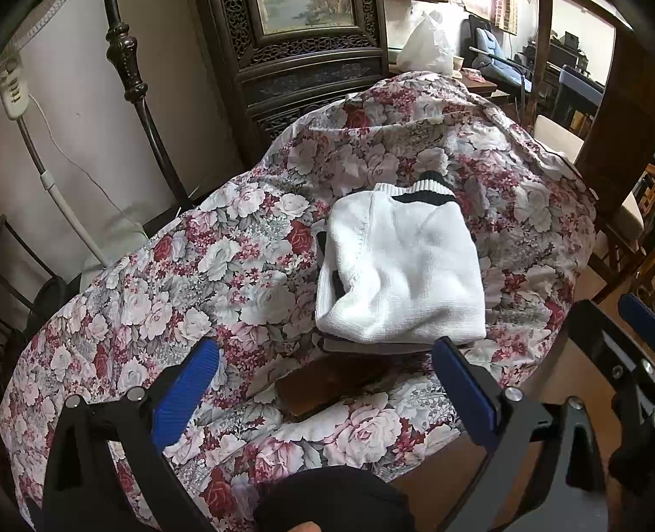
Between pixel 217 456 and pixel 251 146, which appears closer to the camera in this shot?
pixel 217 456

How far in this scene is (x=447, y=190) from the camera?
332mm

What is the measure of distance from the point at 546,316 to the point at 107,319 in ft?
2.829

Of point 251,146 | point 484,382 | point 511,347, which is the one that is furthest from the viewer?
point 251,146

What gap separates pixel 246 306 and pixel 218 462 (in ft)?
0.904

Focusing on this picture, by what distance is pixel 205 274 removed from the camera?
19.50 inches

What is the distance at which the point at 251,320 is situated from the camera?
0.437 meters

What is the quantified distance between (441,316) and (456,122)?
425 mm

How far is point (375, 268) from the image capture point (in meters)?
0.272

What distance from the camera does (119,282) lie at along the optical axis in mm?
477

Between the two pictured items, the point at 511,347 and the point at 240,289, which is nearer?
the point at 511,347

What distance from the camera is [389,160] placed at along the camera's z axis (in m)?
0.478

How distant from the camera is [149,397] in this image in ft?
0.218

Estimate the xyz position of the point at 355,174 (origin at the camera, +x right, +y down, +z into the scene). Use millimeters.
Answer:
(57, -188, 510)

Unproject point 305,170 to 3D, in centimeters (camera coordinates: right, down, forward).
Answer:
(-5.2, -22.4, 58.2)

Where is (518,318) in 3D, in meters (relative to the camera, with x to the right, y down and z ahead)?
(0.298, 0.082, 0.321)

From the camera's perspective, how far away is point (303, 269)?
48.6cm

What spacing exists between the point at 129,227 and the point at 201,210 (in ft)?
1.697

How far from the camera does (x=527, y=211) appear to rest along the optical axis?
34.1 cm

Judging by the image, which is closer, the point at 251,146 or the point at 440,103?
the point at 440,103

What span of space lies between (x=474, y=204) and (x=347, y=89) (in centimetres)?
62.4

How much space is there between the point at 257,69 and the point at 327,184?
0.406m

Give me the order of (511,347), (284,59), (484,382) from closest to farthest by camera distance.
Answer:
1. (484,382)
2. (511,347)
3. (284,59)
